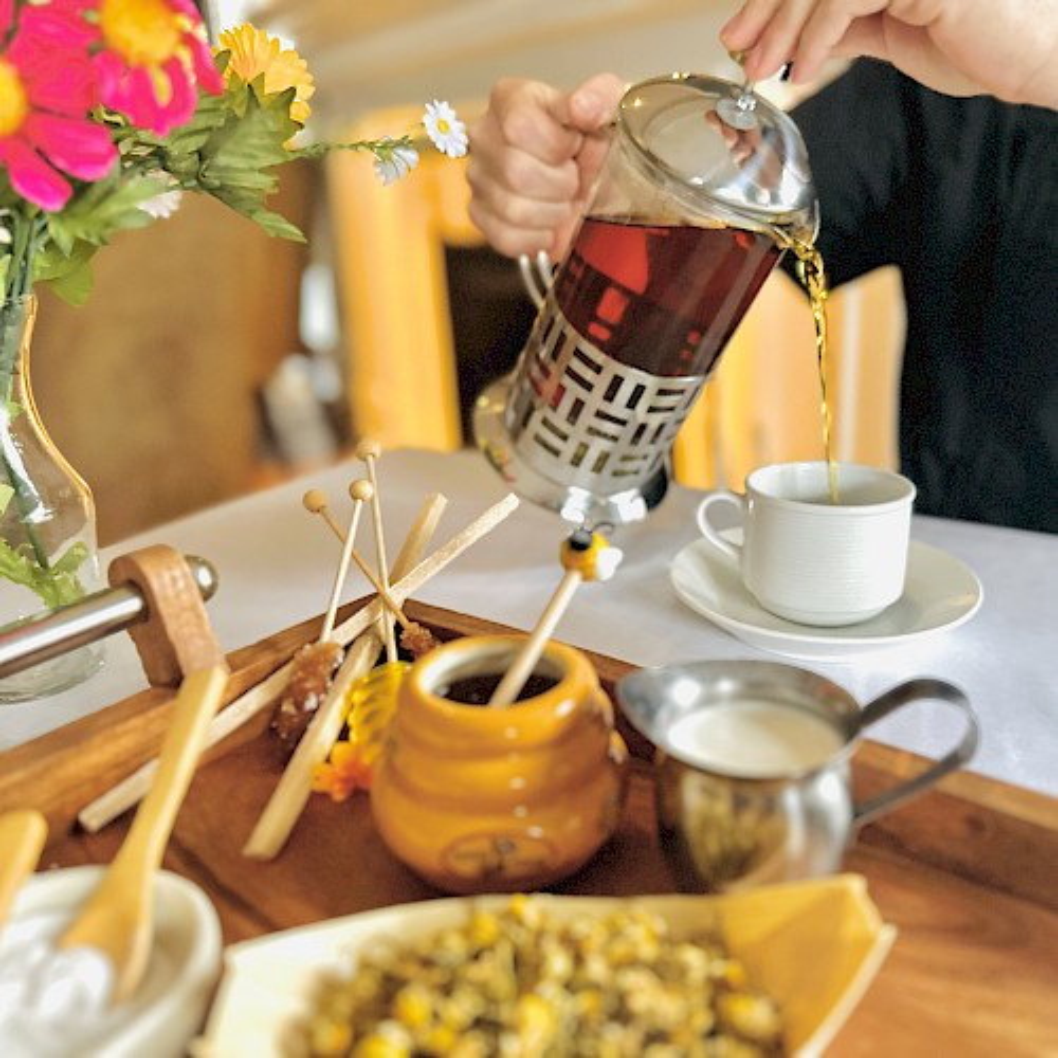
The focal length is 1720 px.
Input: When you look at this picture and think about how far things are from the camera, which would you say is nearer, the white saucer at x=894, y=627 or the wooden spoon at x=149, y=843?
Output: The wooden spoon is closer.
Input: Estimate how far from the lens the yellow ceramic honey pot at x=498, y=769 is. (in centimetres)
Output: Maybe 55.7 cm.
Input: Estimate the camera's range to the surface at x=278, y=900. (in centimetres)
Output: That's 58.6 cm.
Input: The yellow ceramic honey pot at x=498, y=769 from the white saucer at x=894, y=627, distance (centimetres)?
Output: Around 27.4 cm.
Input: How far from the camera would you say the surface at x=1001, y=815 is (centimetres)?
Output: 57.9 cm, roughly.
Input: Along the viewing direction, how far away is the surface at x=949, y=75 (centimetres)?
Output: Roughly 90.5 cm.
